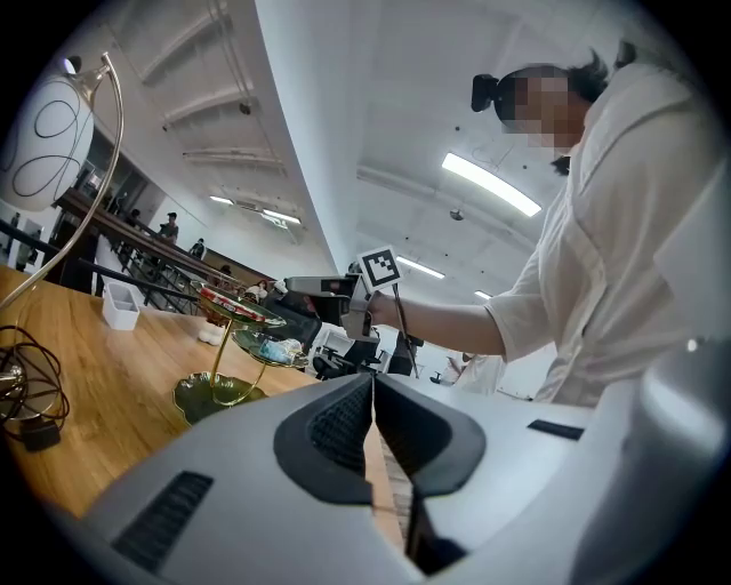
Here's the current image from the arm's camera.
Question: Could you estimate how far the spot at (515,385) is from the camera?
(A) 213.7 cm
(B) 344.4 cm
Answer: (B)

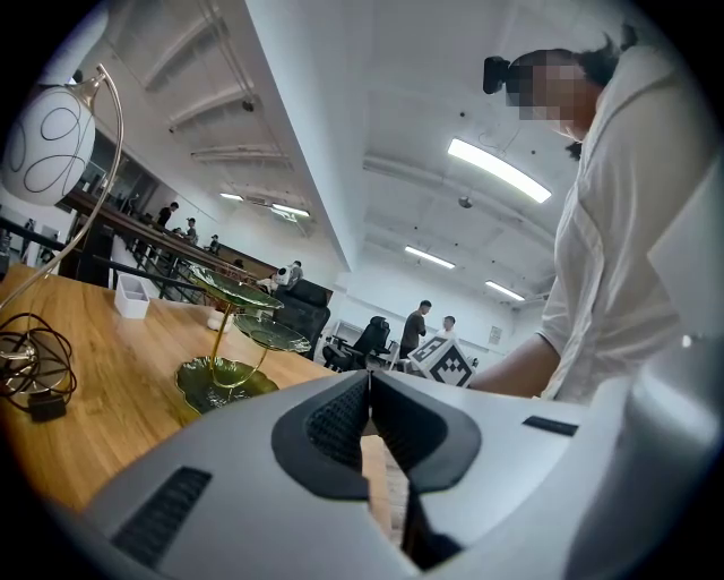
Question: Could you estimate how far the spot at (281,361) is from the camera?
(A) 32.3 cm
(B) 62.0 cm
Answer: (B)

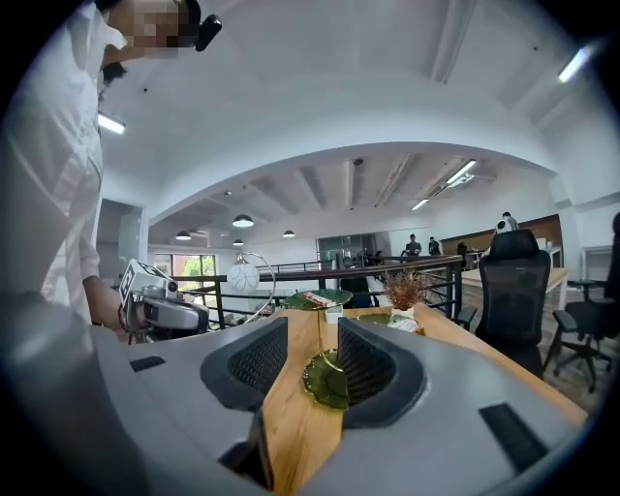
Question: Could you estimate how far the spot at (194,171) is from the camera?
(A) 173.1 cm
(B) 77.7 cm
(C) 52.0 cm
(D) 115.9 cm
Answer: (A)

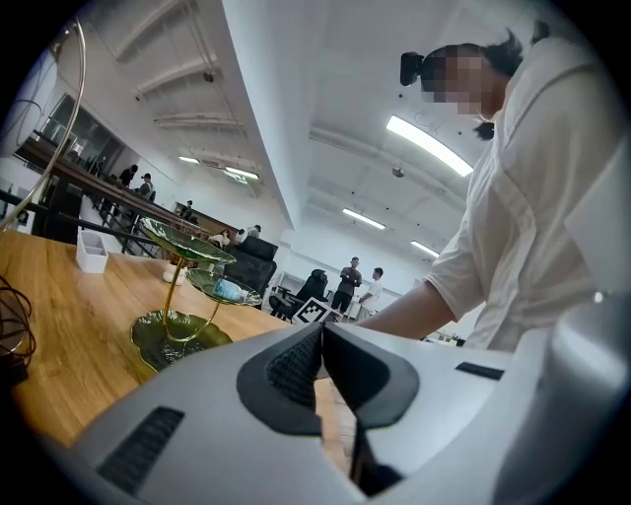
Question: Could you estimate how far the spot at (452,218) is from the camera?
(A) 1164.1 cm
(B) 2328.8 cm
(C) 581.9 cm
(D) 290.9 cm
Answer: (D)

